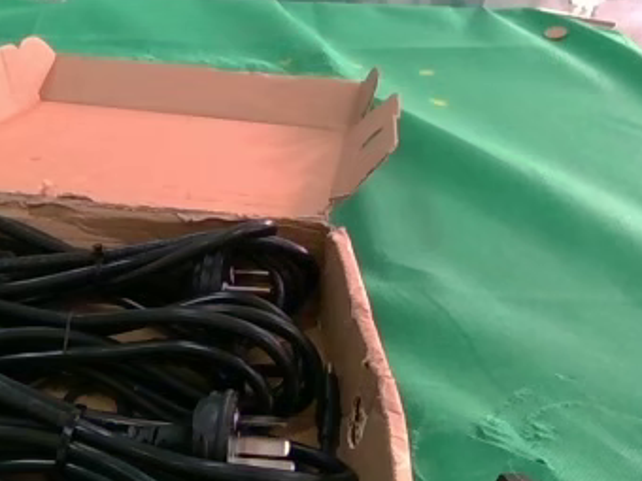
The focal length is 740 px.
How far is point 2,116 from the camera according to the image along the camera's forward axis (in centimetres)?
45.8

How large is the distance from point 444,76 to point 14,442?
0.445m

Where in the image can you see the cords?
(76, 374)

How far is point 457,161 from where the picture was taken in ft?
1.587

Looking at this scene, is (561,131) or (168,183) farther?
(561,131)

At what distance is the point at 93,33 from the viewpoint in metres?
0.602

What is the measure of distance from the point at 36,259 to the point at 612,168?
0.360 meters

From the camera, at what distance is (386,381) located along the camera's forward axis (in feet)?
0.791

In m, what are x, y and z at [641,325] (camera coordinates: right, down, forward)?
(0.149, 0.039, 0.377)

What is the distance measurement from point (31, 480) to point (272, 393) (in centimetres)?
9.3

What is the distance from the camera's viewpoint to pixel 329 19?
0.669 m

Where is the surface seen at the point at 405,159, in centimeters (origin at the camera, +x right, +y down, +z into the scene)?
(5.2, -5.2, 48.1)

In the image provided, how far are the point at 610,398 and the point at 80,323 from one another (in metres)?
0.225

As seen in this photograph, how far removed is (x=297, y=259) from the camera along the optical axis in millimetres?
331

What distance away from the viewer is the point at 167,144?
1.478ft

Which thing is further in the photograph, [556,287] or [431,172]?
[431,172]

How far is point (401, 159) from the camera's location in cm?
48.0

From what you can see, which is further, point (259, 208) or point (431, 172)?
point (431, 172)
